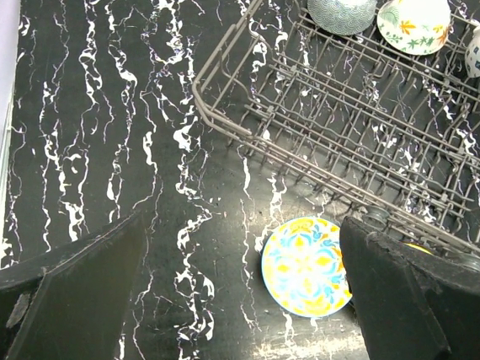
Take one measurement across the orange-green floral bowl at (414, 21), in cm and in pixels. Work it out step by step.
Actual size ≈ 11.0 cm
Opposite edges: (377, 20), (450, 20)
Size in the image = 450 - 377 = 73 px
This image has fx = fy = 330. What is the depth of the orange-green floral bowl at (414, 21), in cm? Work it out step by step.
Distance = focal length * actual size / size in the image = 330 * 11.0 / 73 = 49.7 cm
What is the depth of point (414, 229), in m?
0.436
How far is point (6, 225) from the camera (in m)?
0.454
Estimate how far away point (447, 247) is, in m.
0.428
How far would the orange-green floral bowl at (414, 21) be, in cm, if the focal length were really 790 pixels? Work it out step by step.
Distance = focal length * actual size / size in the image = 790 * 11.0 / 73 = 119.0 cm
